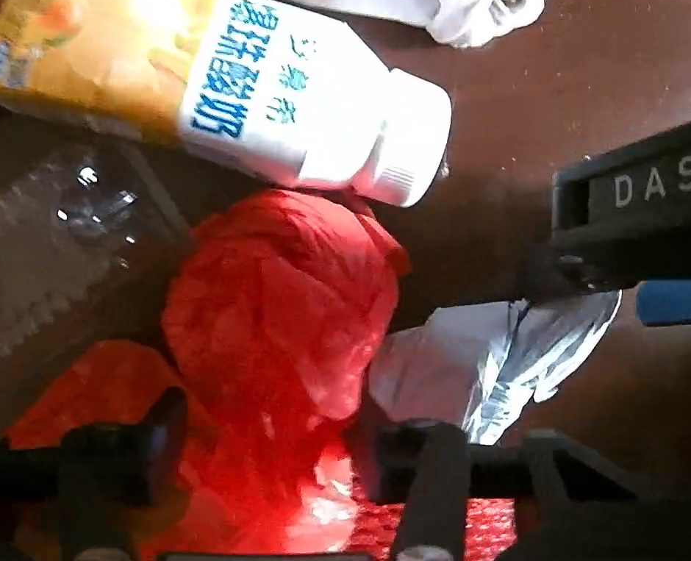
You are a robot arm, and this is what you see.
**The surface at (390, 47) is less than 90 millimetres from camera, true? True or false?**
False

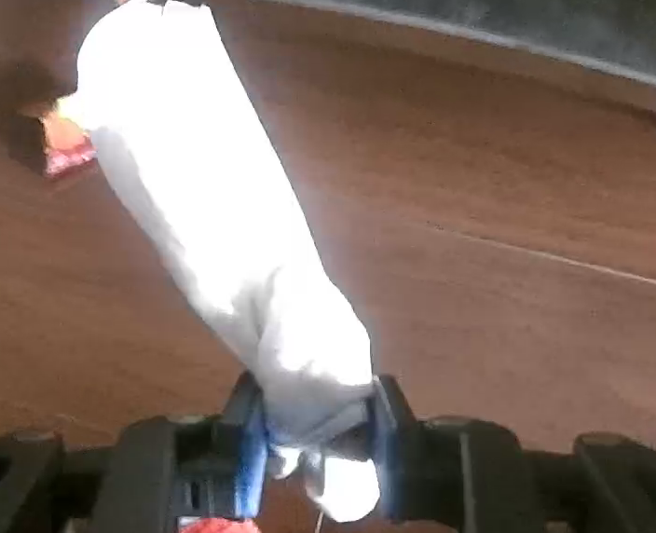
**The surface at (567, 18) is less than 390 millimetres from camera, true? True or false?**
True

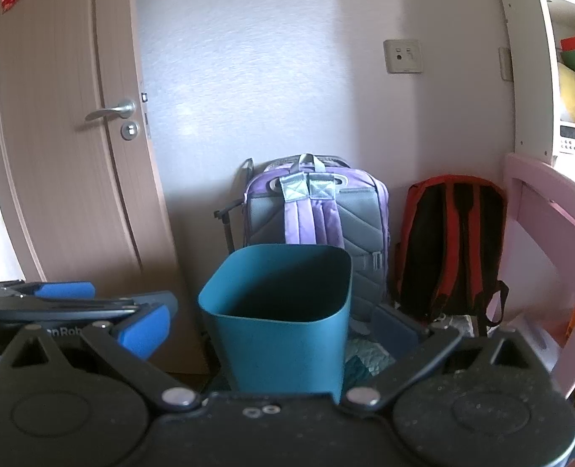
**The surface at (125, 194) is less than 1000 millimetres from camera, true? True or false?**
True

